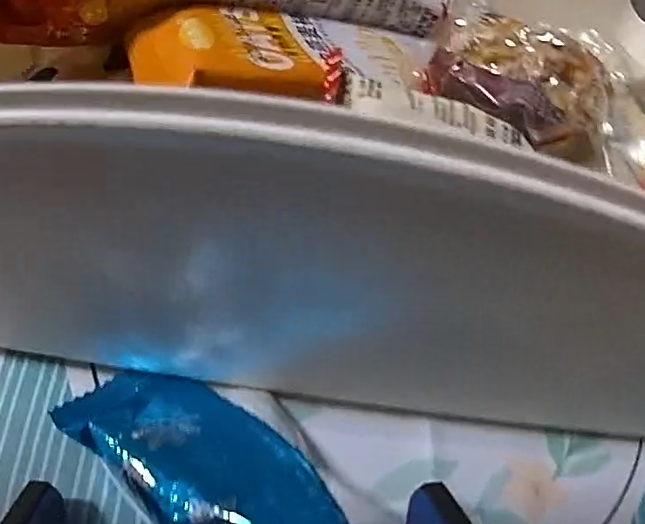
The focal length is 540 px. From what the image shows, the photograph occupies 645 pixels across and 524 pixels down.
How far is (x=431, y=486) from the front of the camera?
0.358ft

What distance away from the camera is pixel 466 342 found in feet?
0.346

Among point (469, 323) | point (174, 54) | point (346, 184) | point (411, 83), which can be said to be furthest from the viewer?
point (411, 83)

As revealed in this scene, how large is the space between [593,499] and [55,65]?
0.209m

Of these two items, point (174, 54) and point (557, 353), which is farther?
point (174, 54)

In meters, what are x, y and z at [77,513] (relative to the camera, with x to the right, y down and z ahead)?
(-0.056, 0.058, 0.105)

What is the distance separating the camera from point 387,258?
3.38 inches

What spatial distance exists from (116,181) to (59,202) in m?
0.012

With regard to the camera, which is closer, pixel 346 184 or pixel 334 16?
pixel 346 184

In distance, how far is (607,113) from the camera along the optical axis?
0.134 meters

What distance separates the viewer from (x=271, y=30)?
0.487 feet

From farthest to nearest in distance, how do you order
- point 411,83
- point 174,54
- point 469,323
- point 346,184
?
point 411,83 > point 174,54 > point 469,323 > point 346,184

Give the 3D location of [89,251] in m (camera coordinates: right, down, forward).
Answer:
(-0.041, -0.003, 0.088)

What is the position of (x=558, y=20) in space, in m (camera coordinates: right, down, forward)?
(0.142, -0.145, 0.272)

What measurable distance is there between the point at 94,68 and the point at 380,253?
116 millimetres

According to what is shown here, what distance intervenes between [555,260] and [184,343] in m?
0.078

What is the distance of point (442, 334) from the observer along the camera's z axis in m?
0.104

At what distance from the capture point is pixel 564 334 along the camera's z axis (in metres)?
0.100

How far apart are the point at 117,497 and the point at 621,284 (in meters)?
0.117

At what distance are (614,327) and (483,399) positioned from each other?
0.042 meters

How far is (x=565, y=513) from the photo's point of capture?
129mm

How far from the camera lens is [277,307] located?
100mm

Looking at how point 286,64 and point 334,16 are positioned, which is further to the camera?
point 334,16
